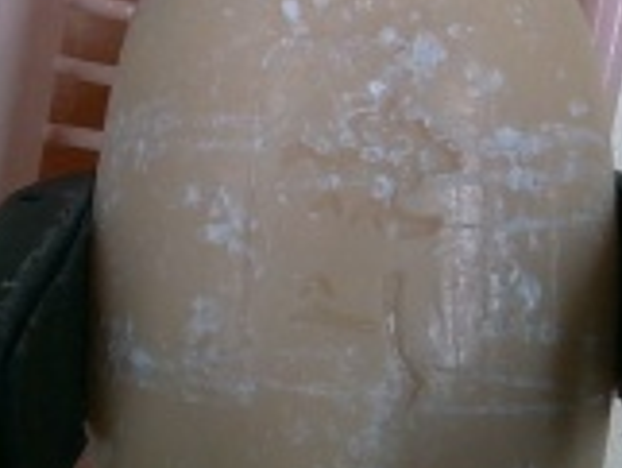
Which of the spot at pixel 508,40 or the spot at pixel 17,183 is the shorter distance from the camera? Format: JSON Answer: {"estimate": "spot at pixel 508,40"}
How far is the spot at pixel 13,234 from where the picture was taken in centimetres? Format: JSON Answer: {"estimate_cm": 8.0}
the spot at pixel 368,292 further than 3 centimeters from cam
Format: JSON Answer: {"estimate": true}
Compute the depth of the spot at pixel 357,396 in camera coordinates. Answer in centimetres. Format: JSON Answer: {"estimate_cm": 7.5}
How far back from the lens is the spot at pixel 562,288 in centimetres? Format: JSON Answer: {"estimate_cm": 8.0}
depth from camera for the spot at pixel 380,427
Answer in centimetres. Format: JSON Answer: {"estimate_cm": 7.5}
